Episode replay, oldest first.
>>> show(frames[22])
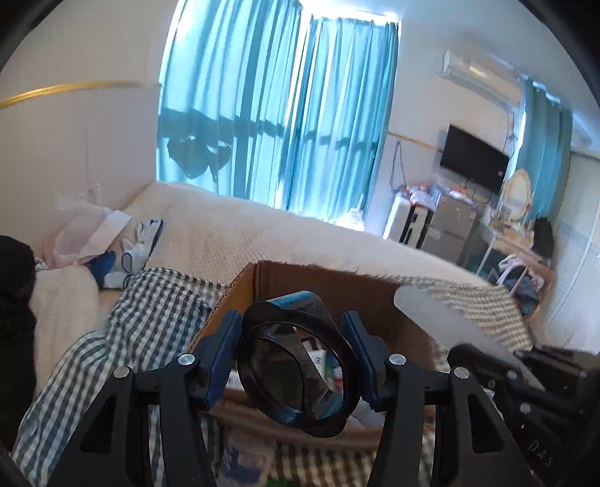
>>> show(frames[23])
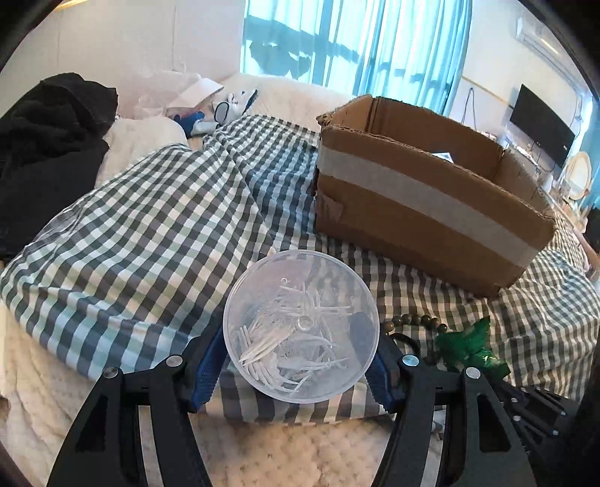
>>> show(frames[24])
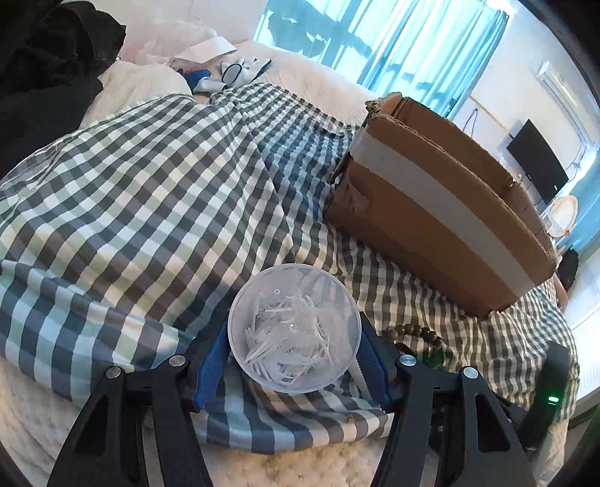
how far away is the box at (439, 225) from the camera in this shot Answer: Roughly 184 millimeters.
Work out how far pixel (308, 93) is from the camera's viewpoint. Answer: I'd estimate 411 millimeters.
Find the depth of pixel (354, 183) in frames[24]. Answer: About 202 millimeters.
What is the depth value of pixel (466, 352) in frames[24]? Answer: Roughly 211 millimeters.
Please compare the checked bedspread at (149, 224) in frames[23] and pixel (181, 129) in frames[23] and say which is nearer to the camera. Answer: Closer: the checked bedspread at (149, 224) in frames[23]
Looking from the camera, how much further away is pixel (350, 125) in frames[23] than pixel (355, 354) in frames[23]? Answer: 181 millimeters.
